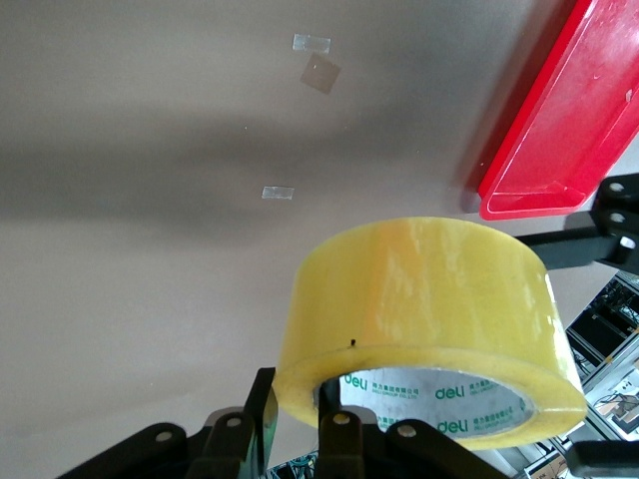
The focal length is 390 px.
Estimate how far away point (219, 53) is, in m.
0.267
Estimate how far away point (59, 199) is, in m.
0.278
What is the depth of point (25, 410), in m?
0.384
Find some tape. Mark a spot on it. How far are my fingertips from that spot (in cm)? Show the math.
Where the fingertips would meet: at (298, 390), depth ≈ 16.4 cm
Tape: at (429, 313), depth ≈ 10.8 cm
Ahead = object depth - fingertip depth = 10.8 - 16.4 = -5.6 cm
Right of the fingertips ≈ 4.0 cm
Down from the fingertips ≈ -4.3 cm
Straight-line distance = √(ahead² + right² + down²) = √((-5.6)² + 4.0² + (-4.3)²) = 8.1 cm
